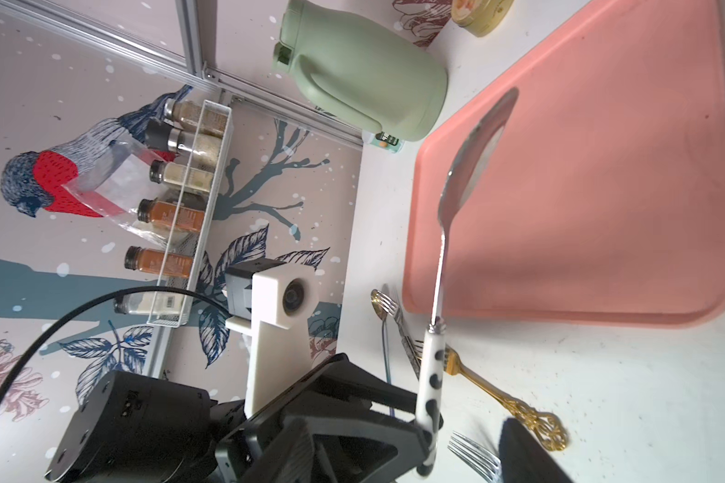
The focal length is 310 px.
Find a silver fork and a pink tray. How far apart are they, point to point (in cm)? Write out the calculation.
Silver fork: pixel (478, 457), depth ~ 31.7 cm
Pink tray: pixel (597, 225), depth ~ 25.1 cm
Difference in the image plane ~ 23.0 cm
Depth difference = 31.7 - 25.1 = 6.6 cm
Distance = sqrt(difference in the image plane**2 + depth difference**2) = sqrt(23.0**2 + 6.6**2) = 23.9 cm
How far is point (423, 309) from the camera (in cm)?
44.7
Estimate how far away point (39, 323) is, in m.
0.530
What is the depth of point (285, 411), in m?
0.159
